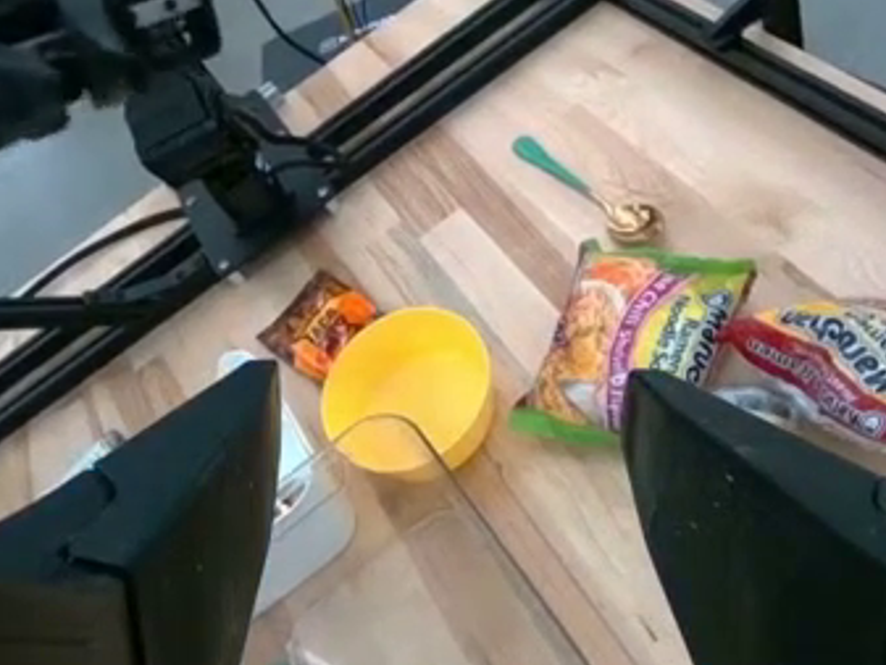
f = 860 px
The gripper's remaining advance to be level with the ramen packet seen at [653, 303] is 384 millimetres.
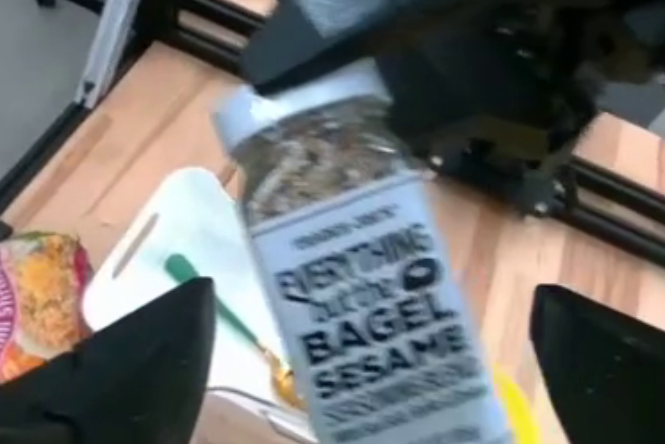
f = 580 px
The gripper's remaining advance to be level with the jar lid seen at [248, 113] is 32 millimetres.
